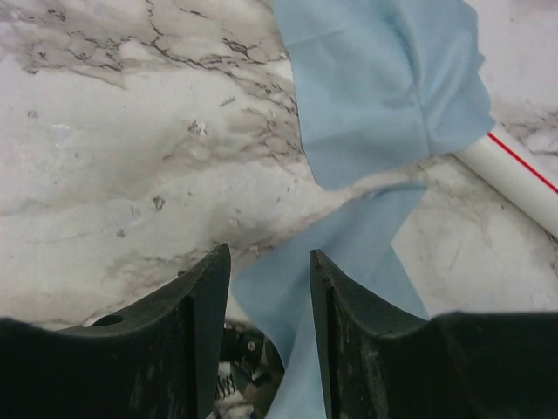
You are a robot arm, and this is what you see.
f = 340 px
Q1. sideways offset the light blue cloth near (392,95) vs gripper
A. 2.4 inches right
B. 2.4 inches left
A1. A.

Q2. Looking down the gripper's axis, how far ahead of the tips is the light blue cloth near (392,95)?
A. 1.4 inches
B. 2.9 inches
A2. B.

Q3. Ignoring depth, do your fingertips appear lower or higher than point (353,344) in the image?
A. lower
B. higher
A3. B.

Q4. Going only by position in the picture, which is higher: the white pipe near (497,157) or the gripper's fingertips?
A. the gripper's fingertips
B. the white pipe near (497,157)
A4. B.

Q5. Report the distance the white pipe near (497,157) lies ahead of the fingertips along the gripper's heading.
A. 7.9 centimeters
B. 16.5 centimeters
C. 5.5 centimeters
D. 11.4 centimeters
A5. C.

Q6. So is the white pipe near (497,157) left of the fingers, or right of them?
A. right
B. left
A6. A.

